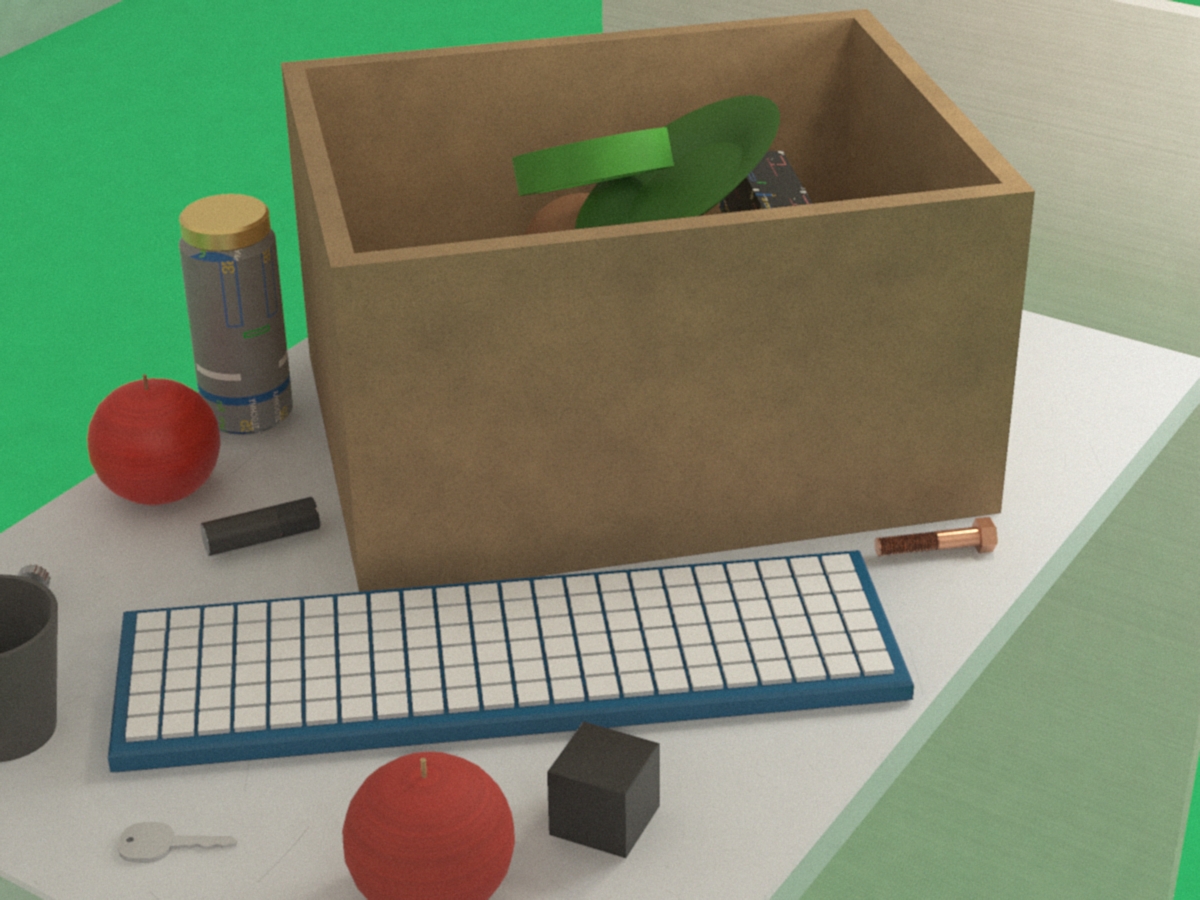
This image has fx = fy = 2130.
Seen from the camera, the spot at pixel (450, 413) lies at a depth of 1.20 metres.
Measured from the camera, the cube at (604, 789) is 1.05 metres away.
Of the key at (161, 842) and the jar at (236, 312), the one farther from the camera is the jar.
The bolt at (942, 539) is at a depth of 1.28 metres.
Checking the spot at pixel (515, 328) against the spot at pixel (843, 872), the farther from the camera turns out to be the spot at pixel (843, 872).
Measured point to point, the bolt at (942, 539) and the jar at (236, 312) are 0.47 metres apart.
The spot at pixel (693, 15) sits 1.71 metres from the camera.
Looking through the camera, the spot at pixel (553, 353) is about 1.20 metres away.
